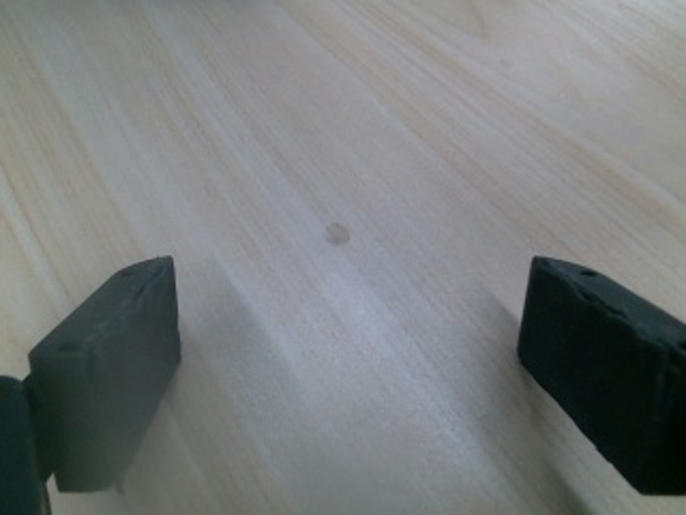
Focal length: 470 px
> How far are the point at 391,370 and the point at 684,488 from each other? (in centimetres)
roughly 5.1 cm
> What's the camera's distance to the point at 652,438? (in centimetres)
About 6.7 cm from the camera.
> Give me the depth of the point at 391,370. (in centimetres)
Estimated at 10.3 cm.
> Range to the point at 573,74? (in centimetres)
The camera is 15.3 cm from the point at 573,74.
